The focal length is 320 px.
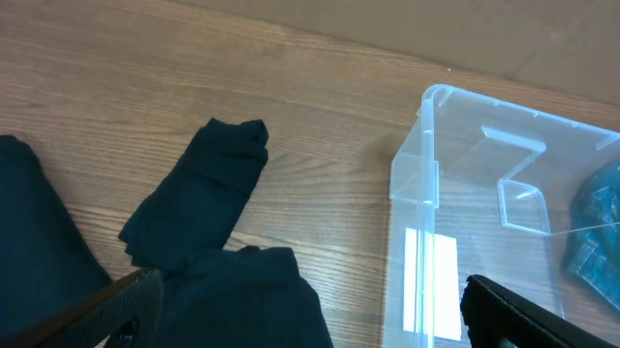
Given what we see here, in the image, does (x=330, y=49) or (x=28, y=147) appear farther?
(x=330, y=49)

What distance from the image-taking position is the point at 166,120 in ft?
1.404

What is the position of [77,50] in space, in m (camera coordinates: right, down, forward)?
(-0.342, -0.182, 0.454)

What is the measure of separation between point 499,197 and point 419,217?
0.257m

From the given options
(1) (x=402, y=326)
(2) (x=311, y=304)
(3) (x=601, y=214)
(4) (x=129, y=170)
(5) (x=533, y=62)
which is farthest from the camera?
(5) (x=533, y=62)

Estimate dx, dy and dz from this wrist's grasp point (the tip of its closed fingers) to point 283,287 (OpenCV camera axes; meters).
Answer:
(-0.028, 0.083, 0.230)

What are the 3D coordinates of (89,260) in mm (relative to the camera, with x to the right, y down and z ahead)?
(-222, 86, 313)

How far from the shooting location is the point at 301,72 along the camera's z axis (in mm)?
511

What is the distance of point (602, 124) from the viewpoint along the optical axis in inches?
23.06

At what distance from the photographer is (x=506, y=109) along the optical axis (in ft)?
1.194

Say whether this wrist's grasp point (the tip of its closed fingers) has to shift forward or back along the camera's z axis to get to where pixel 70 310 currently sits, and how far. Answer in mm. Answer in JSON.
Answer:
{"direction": "back", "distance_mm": 29}

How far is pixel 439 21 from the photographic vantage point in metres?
0.518

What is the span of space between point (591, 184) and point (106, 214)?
0.660 meters

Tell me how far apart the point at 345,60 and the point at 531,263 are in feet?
1.371

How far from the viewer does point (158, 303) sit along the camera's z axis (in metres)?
0.094

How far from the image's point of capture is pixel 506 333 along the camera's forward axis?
2.99 inches

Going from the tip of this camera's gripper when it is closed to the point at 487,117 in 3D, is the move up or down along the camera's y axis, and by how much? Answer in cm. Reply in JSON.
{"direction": "up", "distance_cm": 10.2}

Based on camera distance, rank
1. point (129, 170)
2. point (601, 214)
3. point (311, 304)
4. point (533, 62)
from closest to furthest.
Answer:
point (311, 304) < point (129, 170) < point (601, 214) < point (533, 62)

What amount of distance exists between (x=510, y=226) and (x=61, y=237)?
1.804 feet

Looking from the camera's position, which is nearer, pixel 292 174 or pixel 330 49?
pixel 292 174

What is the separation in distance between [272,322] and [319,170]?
205 mm

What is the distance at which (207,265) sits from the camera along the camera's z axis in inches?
12.46

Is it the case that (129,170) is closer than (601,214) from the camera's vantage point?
Yes

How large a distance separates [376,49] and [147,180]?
1.426ft

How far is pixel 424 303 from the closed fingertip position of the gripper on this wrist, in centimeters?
18.3

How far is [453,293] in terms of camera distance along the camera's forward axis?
1.273ft

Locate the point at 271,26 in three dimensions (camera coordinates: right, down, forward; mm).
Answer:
(-69, -259, 546)
